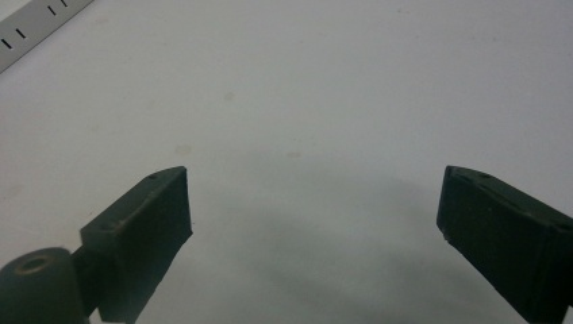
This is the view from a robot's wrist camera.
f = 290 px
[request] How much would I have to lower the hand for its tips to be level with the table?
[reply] 2.5 cm
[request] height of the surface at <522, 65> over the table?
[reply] 0.0 cm
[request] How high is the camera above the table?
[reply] 12.2 cm
